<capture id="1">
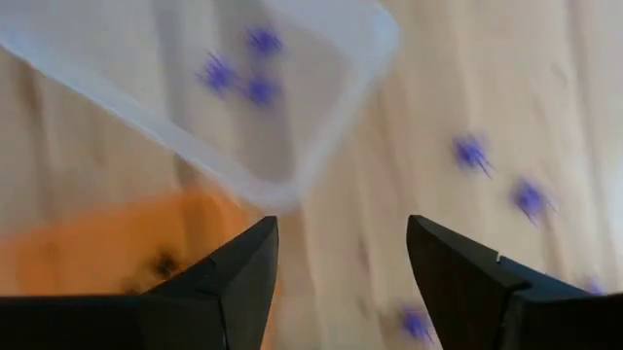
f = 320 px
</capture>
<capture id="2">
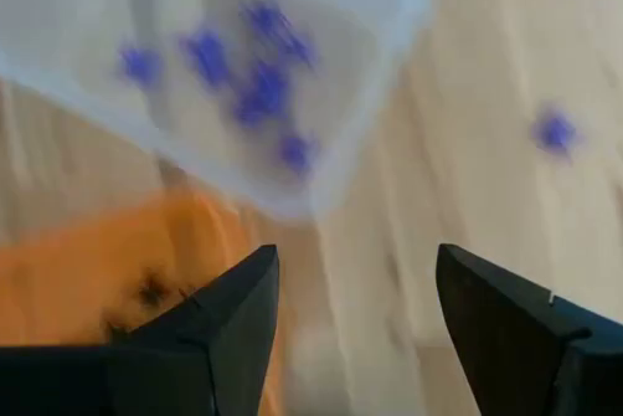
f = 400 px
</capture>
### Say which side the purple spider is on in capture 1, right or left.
right

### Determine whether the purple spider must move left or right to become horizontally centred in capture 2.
right

